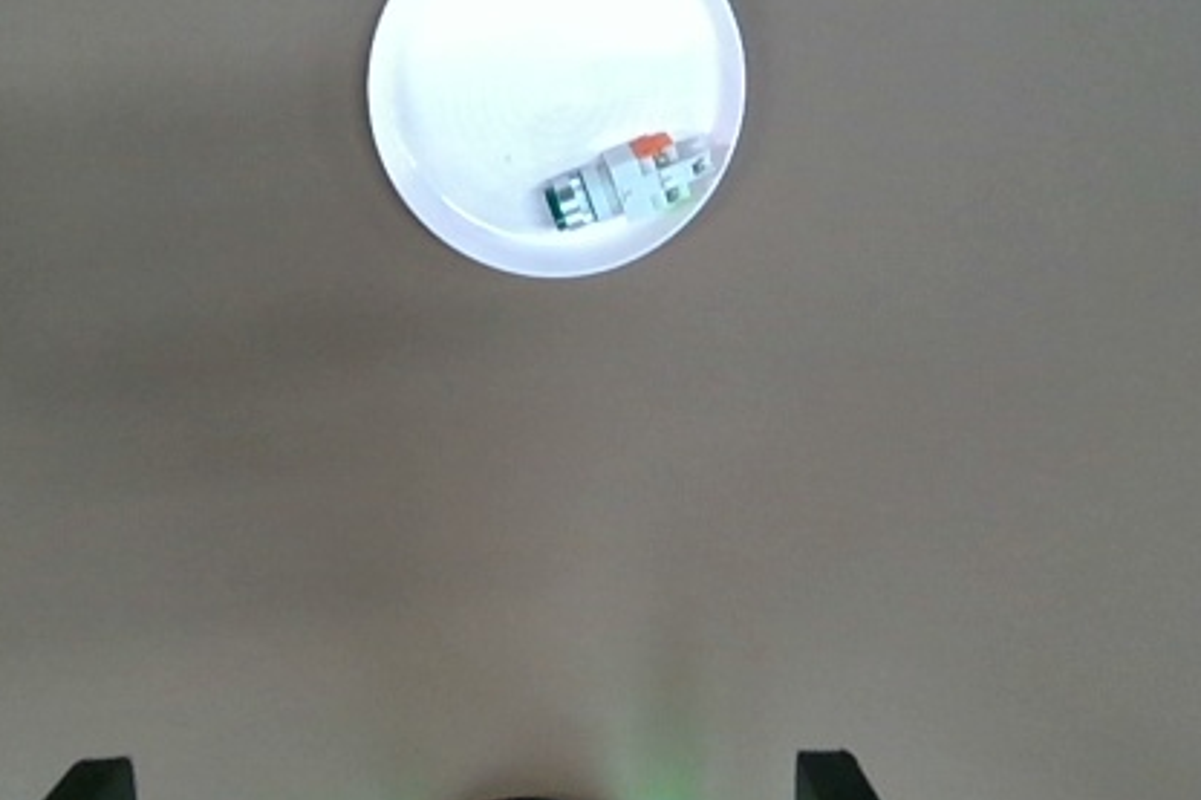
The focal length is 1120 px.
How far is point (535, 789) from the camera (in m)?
0.73
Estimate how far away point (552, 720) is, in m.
0.71
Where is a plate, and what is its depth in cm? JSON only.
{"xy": [555, 30], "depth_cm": 54.8}
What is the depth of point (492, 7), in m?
0.54
